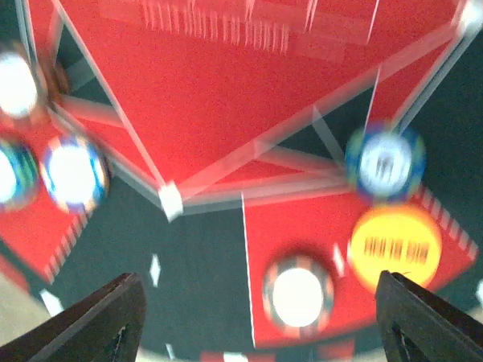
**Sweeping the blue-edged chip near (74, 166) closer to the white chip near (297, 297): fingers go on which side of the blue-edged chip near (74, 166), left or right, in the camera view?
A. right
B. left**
B.

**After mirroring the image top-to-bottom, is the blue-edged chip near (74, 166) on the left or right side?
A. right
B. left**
B.

